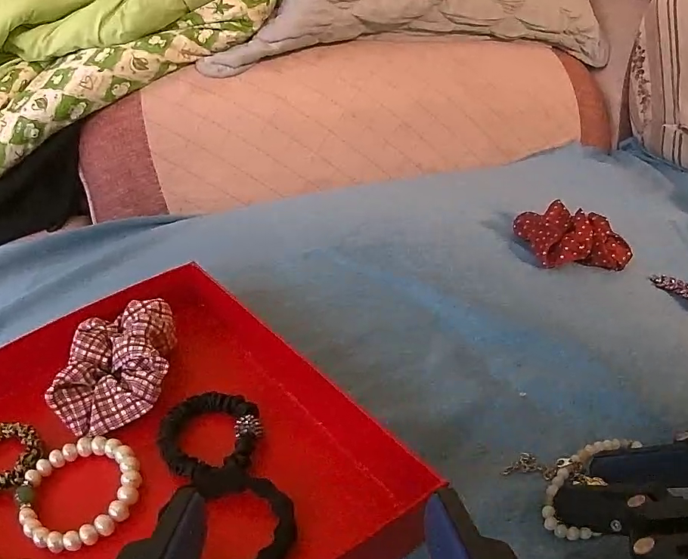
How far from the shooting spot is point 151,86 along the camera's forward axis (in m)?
0.520

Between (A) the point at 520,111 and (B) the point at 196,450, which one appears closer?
(B) the point at 196,450

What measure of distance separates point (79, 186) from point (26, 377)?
381mm

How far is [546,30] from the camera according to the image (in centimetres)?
62.9

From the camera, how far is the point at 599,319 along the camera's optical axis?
0.285m

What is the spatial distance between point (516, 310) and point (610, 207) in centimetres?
27.3

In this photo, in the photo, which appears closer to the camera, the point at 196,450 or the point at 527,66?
the point at 196,450

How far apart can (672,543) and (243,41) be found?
0.630m

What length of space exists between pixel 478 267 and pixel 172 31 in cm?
46.8

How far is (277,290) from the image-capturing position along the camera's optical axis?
1.118 feet

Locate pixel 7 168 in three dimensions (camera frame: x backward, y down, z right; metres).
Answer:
(-0.477, -0.170, -0.423)

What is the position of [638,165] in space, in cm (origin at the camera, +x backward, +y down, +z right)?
(-59.8, -19.8, 44.6)

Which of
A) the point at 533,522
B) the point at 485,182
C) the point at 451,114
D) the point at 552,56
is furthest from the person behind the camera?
the point at 552,56

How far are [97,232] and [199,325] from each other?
0.879ft

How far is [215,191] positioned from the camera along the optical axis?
1.795 feet

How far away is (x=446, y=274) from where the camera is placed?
344 millimetres

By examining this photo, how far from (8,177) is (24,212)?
0.184ft

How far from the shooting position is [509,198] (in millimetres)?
486

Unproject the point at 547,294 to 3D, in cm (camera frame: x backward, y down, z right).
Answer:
(-31.3, 0.6, 14.6)

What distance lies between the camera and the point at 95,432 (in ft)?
0.685

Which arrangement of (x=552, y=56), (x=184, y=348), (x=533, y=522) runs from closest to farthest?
(x=533, y=522)
(x=184, y=348)
(x=552, y=56)

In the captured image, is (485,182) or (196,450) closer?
(196,450)

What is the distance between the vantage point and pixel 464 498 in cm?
17.7
